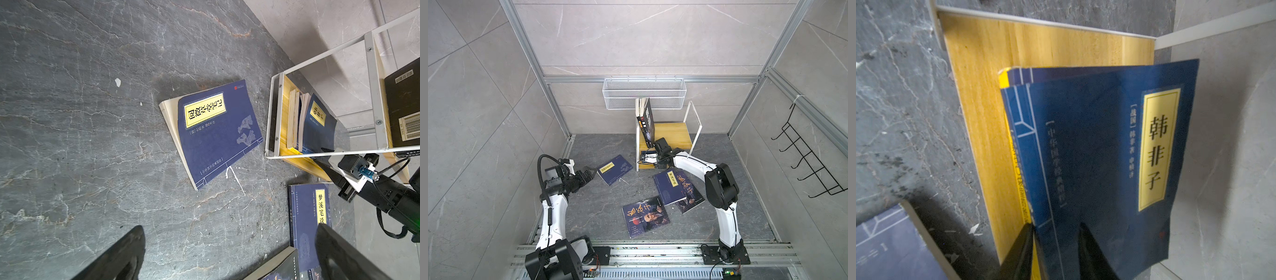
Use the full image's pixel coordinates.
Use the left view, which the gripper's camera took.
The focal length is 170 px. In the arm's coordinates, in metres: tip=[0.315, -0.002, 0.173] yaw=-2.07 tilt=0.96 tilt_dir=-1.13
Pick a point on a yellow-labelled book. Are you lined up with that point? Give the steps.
Yellow-labelled book: pixel (216, 131)
Going straight down, the gripper lands at: (144, 210)
Gap right in the picture ~ 0.098 m
Gap up in the picture ~ 0.111 m
Picture right, in the arm's axes = (cos(yaw), sin(yaw)) = (cos(-2.07), sin(-2.07)) = (-0.479, -0.878)
Picture up, in the arm's axes = (-sin(yaw), cos(yaw)) = (0.878, -0.479)
Move = gap right * picture right + gap up * picture up = 0.098 * (-0.479, -0.878) + 0.111 * (0.878, -0.479) = (0.051, -0.139) m
Goal = tip + move = (0.315, -0.002) + (0.051, -0.139) = (0.366, -0.141) m
Distance to move = sqrt(0.051**2 + (-0.139)**2) = 0.148 m
Lined up (within 0.02 m)? 0.148 >= 0.02, so no
